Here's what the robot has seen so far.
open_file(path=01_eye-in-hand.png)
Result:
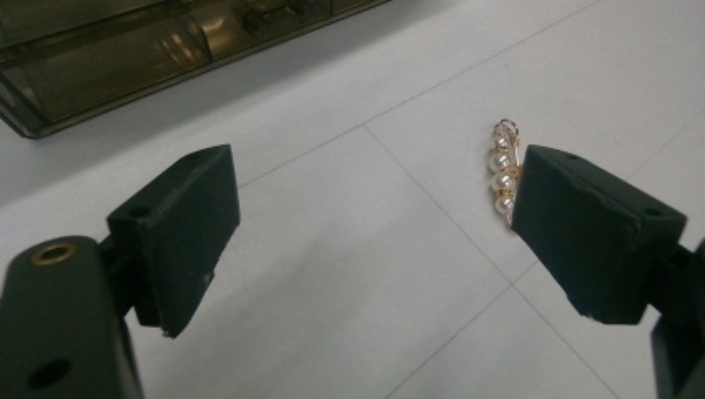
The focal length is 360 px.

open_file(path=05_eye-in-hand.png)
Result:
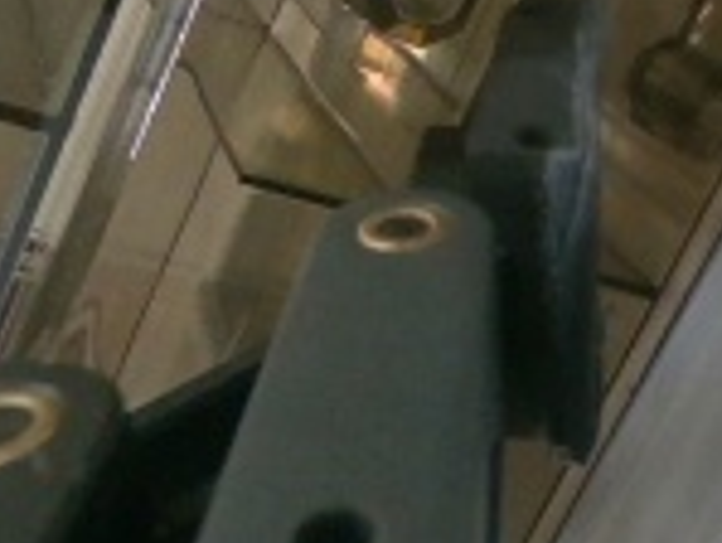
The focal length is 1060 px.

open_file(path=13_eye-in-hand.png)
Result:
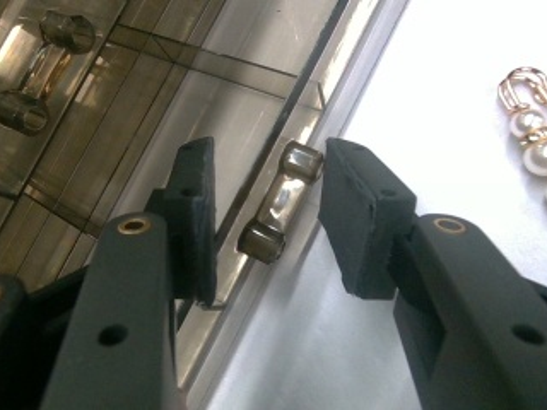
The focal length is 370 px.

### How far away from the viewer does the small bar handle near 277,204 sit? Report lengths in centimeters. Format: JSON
{"estimate_cm": 9.9}

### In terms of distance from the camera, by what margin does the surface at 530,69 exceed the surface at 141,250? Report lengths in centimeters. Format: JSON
{"estimate_cm": 4.2}

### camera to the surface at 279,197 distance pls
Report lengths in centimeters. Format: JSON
{"estimate_cm": 10.0}

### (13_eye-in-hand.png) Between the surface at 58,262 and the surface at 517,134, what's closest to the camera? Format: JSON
{"estimate": "surface at 517,134"}

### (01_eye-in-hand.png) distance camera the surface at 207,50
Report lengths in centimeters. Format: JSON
{"estimate_cm": 16.6}

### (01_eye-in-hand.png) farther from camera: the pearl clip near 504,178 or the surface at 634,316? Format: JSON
{"estimate": "pearl clip near 504,178"}

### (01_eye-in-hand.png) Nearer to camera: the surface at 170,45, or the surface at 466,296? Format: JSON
{"estimate": "surface at 466,296"}

